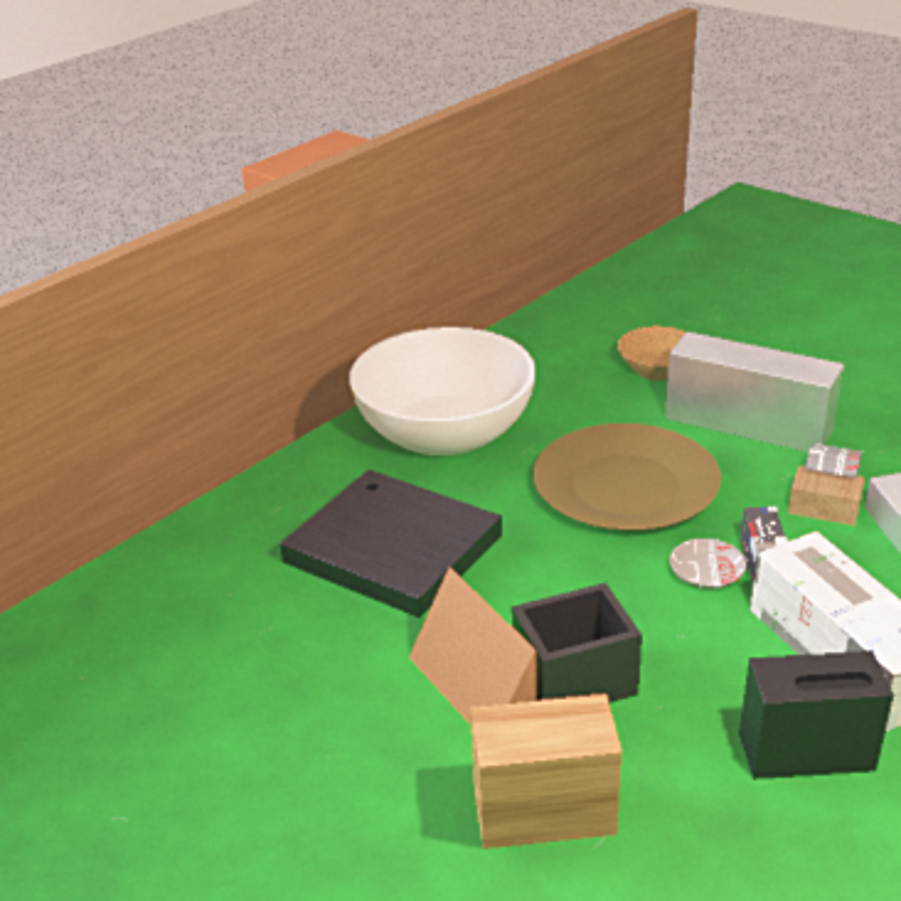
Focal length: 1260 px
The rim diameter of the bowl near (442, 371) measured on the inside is 16.9 cm.
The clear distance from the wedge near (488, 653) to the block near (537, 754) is 4.1 cm.
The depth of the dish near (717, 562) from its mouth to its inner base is 0.9 cm.
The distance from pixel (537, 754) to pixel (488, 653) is 13.9 cm.
